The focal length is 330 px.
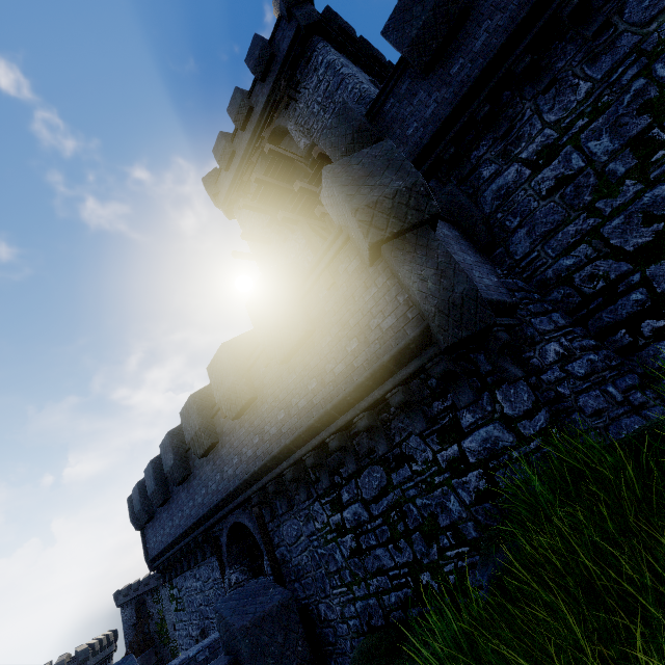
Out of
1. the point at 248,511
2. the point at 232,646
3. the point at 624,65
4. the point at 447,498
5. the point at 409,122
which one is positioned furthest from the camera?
the point at 248,511

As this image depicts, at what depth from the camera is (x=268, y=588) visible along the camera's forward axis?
26.5ft

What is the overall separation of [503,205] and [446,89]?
122 inches

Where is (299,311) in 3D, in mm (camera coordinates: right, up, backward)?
(-708, 461, -7191)

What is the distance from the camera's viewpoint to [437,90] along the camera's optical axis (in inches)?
314

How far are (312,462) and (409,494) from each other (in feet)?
7.79

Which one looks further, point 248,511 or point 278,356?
point 248,511

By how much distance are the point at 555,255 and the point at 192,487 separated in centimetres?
1348

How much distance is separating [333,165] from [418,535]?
22.3 feet

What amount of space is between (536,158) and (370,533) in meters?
8.48

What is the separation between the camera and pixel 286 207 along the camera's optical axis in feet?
51.6

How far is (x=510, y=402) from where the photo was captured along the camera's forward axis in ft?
16.7

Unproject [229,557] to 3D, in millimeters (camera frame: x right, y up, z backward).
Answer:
(-3561, -7749, -11453)

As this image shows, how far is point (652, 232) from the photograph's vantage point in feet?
18.7

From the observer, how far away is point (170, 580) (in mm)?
15758

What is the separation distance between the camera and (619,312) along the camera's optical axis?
6027 millimetres

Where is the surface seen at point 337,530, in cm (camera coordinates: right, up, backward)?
(11, -445, -748)

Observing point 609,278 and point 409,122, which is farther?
point 409,122

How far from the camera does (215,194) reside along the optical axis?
810 inches

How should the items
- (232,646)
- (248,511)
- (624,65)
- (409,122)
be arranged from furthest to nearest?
(248,511), (409,122), (232,646), (624,65)

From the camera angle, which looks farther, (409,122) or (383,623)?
(409,122)

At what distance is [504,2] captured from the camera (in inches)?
270

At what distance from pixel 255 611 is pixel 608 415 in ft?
26.3
